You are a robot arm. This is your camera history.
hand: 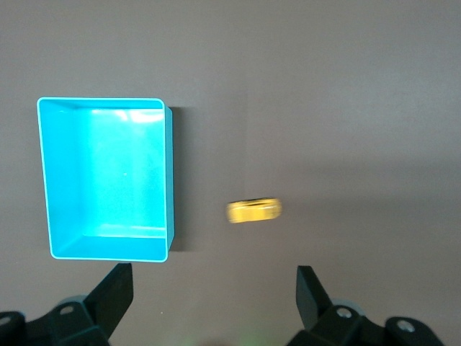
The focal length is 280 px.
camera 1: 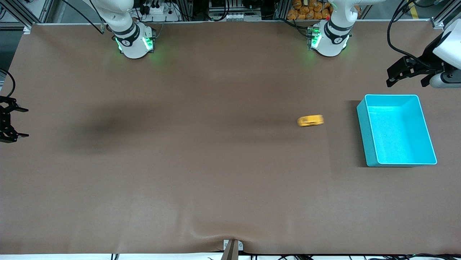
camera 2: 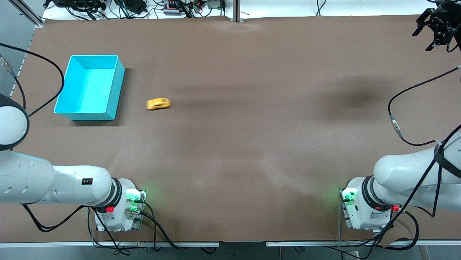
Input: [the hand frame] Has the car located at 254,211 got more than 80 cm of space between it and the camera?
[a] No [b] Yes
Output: [a]
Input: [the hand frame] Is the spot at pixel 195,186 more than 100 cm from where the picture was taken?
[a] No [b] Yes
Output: [a]
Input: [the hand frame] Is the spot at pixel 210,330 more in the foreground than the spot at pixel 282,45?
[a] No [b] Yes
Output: [a]
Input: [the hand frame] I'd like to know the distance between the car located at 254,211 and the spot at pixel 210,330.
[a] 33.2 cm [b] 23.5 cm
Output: [a]
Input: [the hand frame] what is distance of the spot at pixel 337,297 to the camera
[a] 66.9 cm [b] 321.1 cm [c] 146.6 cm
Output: [a]
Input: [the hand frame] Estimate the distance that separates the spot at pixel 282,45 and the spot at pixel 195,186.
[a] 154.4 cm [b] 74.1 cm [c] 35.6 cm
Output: [c]
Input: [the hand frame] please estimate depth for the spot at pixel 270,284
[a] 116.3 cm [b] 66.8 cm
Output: [b]
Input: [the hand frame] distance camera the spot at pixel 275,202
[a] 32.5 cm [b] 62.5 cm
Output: [b]
